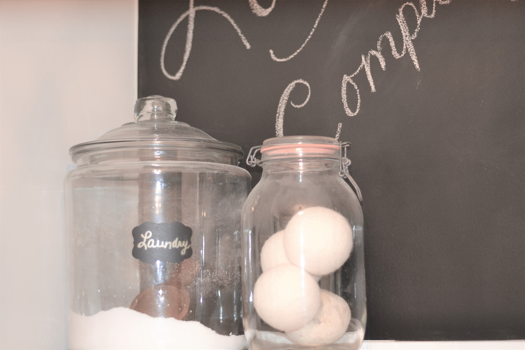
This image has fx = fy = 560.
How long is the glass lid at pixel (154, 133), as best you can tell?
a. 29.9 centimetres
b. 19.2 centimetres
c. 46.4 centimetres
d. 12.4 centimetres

b

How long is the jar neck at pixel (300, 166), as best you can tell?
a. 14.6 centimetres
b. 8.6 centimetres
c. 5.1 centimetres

b

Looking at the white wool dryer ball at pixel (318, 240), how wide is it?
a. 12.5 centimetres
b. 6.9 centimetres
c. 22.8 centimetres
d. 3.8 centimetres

b

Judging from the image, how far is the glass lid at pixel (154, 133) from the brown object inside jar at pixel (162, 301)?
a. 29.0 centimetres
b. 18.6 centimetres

b

